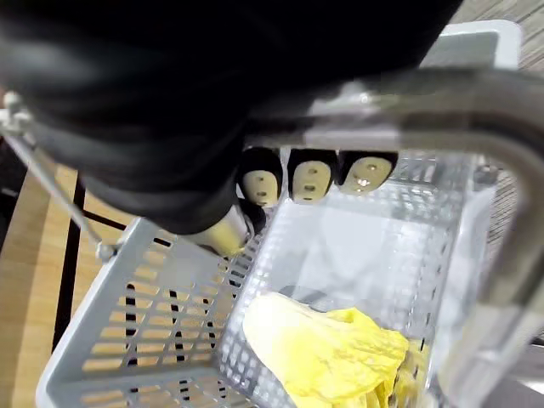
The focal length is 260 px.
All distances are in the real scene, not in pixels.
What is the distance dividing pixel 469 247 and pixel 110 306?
10.75 inches

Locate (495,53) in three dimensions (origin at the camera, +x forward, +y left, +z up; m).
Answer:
(0.171, -0.157, 0.109)

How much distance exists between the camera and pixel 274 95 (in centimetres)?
6.2

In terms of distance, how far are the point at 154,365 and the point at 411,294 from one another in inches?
11.55

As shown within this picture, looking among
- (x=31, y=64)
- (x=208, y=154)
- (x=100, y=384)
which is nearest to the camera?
(x=31, y=64)

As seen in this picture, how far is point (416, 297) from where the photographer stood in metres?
0.284

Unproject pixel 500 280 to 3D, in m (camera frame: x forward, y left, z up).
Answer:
(0.062, -0.058, -0.016)

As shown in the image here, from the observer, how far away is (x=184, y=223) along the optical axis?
8.1 cm

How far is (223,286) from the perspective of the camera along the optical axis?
1.107ft

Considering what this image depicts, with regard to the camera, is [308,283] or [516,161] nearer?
[516,161]

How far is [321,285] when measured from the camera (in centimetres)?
33.7

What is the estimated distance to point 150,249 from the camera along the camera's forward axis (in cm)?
25.7

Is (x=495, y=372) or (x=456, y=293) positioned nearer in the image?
(x=495, y=372)

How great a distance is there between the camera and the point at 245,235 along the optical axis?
0.111 metres

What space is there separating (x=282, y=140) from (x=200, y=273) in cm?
26.4

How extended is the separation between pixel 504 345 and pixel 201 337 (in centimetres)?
32.3

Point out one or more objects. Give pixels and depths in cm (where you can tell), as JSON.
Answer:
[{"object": "pale yellow leafy vegetable", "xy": [326, 353]}, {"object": "grey handle", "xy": [409, 89], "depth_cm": 4.9}]

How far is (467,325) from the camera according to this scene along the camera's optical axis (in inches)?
3.22
